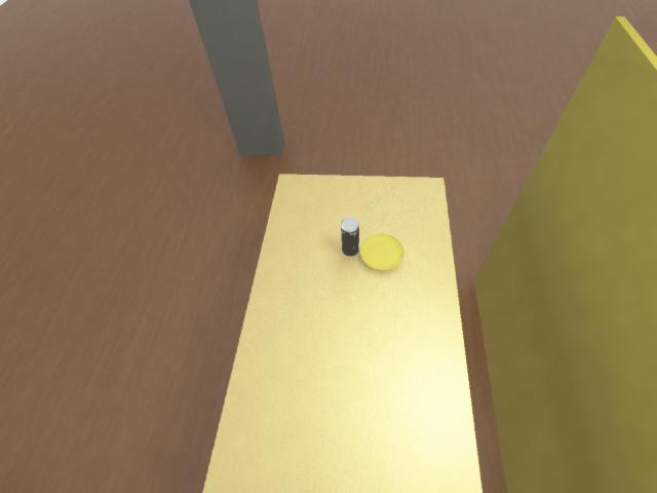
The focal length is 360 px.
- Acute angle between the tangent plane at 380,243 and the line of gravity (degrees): 87
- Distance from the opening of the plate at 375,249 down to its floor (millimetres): 11
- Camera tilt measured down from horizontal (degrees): 55
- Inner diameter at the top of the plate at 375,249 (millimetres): 132
